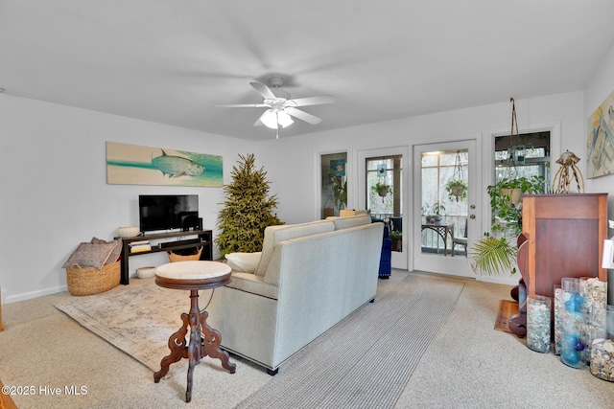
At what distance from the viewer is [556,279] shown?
7.79 ft

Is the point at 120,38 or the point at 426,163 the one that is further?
the point at 426,163

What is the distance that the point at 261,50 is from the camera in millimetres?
2432

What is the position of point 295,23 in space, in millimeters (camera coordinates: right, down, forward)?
(-82, -1236, 2074)

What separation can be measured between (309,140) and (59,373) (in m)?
4.66

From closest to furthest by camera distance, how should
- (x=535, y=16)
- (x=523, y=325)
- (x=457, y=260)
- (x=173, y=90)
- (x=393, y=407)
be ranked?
(x=393, y=407), (x=535, y=16), (x=523, y=325), (x=173, y=90), (x=457, y=260)

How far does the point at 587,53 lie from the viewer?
2.57m

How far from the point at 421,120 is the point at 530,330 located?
123 inches

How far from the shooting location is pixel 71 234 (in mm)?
3900

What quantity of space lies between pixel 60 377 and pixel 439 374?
8.07ft

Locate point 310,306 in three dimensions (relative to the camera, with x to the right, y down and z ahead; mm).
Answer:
(25, 749, 2242)

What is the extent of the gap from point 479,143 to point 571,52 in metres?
1.59

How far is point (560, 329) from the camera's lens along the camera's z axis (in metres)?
2.16

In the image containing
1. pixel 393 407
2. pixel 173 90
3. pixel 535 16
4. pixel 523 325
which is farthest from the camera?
pixel 173 90

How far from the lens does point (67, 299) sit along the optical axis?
11.4 ft

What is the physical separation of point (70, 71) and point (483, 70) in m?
3.85

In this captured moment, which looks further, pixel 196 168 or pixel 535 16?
pixel 196 168

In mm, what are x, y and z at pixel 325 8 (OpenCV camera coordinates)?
(117, -1231, 1904)

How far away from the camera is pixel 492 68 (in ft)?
9.35

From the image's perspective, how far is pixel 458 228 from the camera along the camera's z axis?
4355 mm

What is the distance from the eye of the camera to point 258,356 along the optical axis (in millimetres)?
2020

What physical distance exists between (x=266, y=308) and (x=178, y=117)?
11.6 ft

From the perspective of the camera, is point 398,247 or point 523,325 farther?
point 398,247
